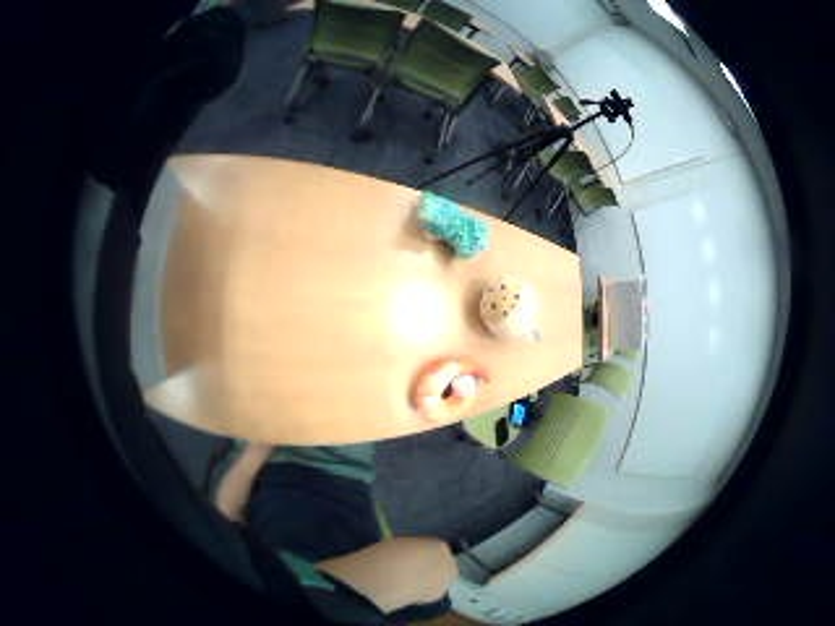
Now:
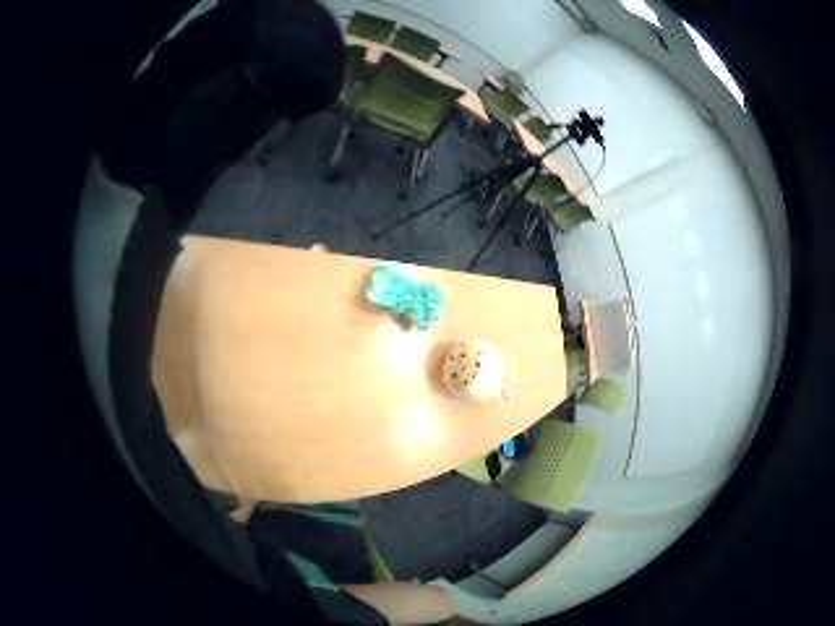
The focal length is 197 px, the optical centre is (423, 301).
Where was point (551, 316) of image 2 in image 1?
[575, 282]
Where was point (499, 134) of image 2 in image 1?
[526, 110]
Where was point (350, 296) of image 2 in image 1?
[400, 217]
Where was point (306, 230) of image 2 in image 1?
hidden
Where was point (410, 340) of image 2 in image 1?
[452, 269]
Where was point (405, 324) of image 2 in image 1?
[449, 254]
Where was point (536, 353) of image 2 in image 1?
[559, 312]
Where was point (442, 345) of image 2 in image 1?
[480, 280]
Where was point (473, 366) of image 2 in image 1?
[512, 298]
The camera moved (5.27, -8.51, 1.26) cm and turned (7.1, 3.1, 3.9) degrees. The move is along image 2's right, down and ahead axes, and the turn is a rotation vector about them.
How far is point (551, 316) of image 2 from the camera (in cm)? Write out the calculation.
Same point in image 1: (575, 282)
Lens distortion: too large to triangulate
Depth ≈ 64.0 cm
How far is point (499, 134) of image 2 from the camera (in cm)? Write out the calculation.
Same point in image 1: (526, 110)
Lens distortion: too large to triangulate
Depth ≈ 188.4 cm
